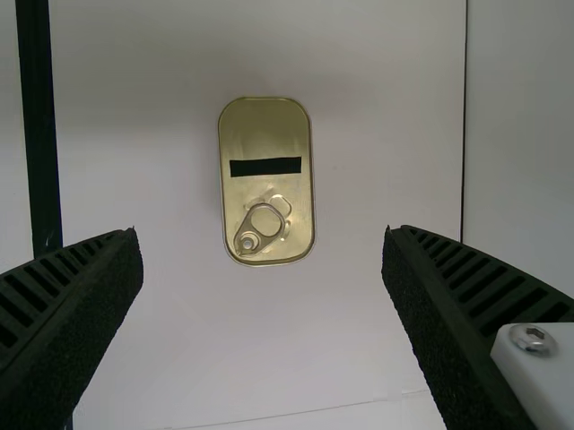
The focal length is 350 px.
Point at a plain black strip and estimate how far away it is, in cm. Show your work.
Pixel: (285, 165)
Opposite edges: (231, 169), (300, 164)
Apparent size = √((300 - 231)² + (169 - 164)²) = 69 px
Actual size ≈ 4.2 cm
Depth = focal length × actual size / apparent size = 350 × 4.2 / 69 = 21.3 cm
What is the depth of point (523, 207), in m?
0.241
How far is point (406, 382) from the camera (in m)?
0.293
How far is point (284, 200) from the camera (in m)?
0.215
